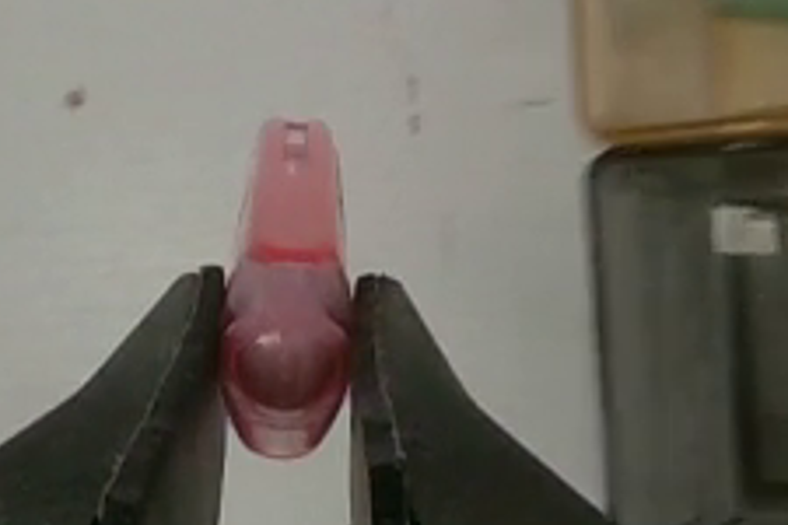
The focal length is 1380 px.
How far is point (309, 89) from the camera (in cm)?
36.3
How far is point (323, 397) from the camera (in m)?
0.138
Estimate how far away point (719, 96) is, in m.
0.304
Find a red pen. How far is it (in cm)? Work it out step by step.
Position in the image: (285, 372)
Edges: (229, 288), (348, 288)
Size in the image = 348 - 229 = 119 px
Real size ≈ 1.2 cm
Distance = focal length × real size / size in the image = 1380 × 1.2 / 119 = 13.9 cm
